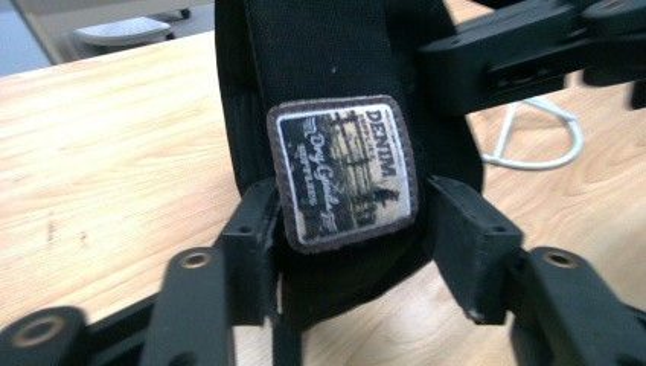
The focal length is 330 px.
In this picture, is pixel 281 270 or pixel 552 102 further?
pixel 552 102

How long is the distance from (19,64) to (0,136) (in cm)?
107.6

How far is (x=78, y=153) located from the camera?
300 mm

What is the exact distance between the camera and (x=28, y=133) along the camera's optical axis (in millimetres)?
319

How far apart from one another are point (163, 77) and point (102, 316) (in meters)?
0.291

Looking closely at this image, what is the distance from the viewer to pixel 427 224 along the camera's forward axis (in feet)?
0.327

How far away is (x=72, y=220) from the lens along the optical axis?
24.7 cm

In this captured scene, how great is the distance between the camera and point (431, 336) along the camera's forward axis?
0.192m

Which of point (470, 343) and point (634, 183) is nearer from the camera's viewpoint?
point (470, 343)

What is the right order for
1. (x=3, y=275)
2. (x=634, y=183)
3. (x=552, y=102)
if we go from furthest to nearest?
(x=552, y=102)
(x=634, y=183)
(x=3, y=275)

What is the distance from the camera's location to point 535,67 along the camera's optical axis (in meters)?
0.100

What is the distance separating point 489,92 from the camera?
4.19 inches

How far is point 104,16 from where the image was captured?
117.3cm

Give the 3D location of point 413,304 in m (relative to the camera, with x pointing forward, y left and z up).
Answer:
(0.205, -0.056, -0.075)

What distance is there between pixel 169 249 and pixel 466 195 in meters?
0.208

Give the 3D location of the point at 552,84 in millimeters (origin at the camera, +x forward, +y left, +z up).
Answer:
(103, -72, 31)

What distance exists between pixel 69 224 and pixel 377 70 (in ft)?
0.844
